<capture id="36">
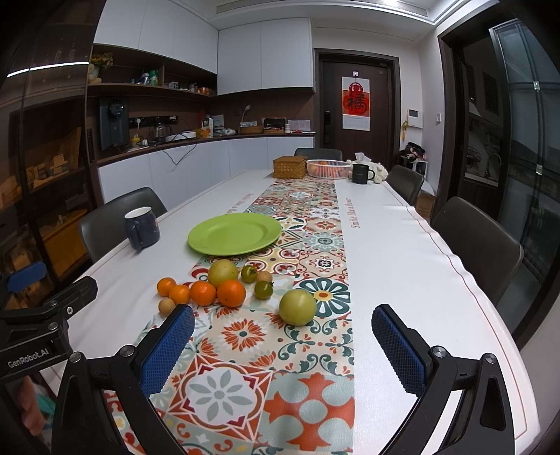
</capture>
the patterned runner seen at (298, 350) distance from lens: 9 inches
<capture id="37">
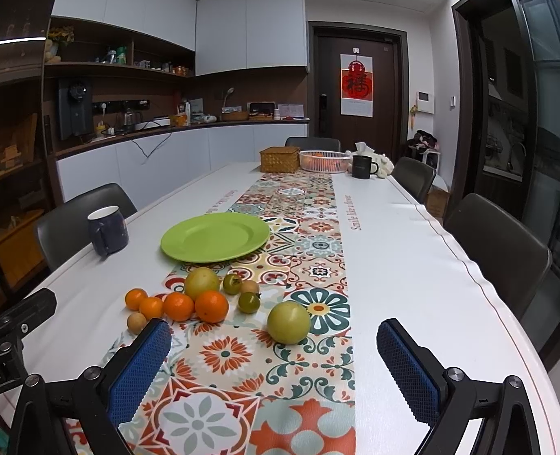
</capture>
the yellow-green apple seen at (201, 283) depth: 12 inches
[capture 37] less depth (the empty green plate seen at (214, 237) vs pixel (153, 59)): The empty green plate seen at (214, 237)
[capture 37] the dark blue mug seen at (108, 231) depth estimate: 17 inches
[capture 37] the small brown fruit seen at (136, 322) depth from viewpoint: 10 inches
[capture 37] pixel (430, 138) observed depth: 76 inches
